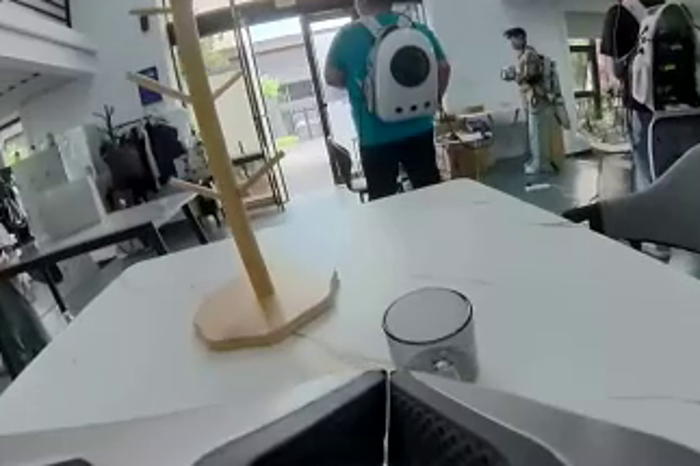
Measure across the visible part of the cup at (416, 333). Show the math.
Real size ≈ 5.1 cm
Opposite edges: (384, 333), (473, 333)
Size in the image = 473 - 384 = 89 px
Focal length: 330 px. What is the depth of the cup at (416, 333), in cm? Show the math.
Depth = focal length · real size / size in the image = 330 · 5.1 / 89 = 18.9 cm
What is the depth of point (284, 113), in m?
4.070
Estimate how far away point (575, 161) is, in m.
3.743
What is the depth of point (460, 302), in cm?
19.7
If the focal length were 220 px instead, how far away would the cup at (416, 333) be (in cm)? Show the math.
Depth = focal length · real size / size in the image = 220 · 5.1 / 89 = 12.6 cm
